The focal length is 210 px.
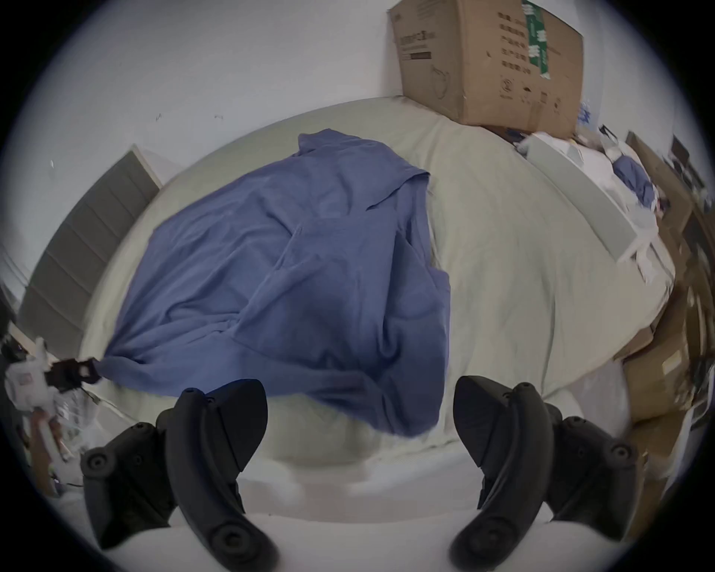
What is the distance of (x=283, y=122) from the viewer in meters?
0.718

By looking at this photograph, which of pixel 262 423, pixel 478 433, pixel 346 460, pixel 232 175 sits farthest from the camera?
pixel 232 175

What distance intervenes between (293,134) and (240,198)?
0.376 m

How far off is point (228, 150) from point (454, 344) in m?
1.019

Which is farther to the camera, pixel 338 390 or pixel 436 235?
pixel 436 235

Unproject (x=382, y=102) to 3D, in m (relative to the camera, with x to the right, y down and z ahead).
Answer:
(0.106, -0.764, 0.658)

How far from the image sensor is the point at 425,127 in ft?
1.334

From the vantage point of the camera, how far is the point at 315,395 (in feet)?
0.473

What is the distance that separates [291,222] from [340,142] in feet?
0.769

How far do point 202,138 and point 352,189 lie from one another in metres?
1.166

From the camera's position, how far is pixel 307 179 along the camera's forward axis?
0.311 meters

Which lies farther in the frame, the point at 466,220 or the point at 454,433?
the point at 466,220

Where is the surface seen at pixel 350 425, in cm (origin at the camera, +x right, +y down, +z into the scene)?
(-0.5, 10.2, 13.3)

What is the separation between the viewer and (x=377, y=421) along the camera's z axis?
0.130 m

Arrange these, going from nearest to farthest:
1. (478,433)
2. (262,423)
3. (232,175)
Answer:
(478,433)
(262,423)
(232,175)

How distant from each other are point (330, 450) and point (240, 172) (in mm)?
590

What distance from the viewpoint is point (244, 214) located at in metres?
0.290

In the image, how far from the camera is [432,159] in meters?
0.306

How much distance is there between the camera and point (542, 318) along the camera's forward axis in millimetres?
145

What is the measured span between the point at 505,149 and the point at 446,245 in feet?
1.190

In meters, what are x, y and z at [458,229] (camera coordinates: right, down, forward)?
(0.113, -0.064, 0.214)

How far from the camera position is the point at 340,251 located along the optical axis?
205 mm

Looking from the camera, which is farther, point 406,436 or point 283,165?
point 283,165
